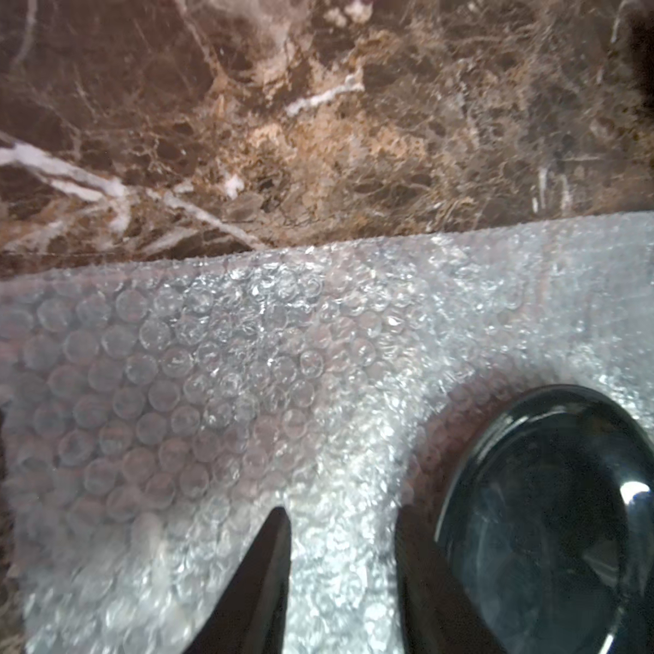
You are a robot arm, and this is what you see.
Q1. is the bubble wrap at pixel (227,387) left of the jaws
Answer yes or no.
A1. yes

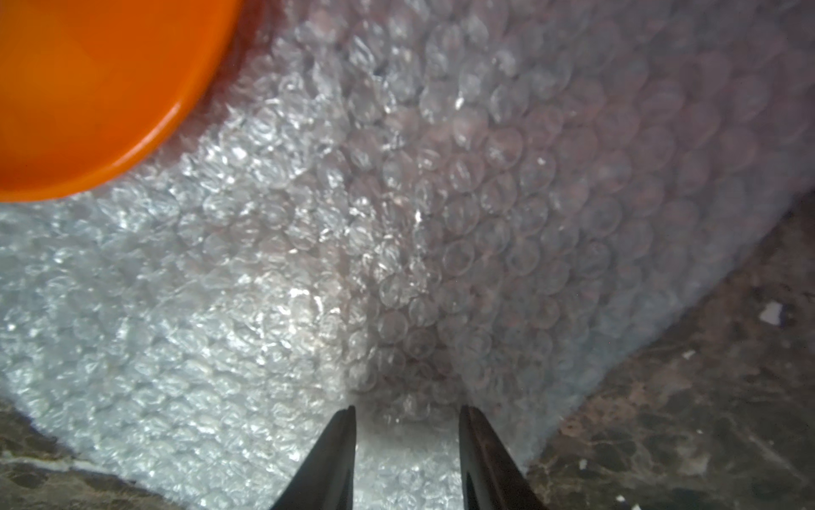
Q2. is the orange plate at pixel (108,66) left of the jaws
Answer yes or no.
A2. yes

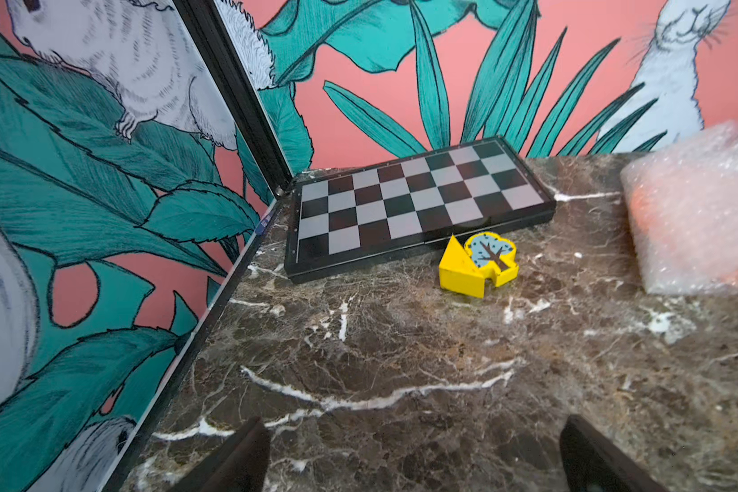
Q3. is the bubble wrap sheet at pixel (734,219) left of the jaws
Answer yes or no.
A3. no

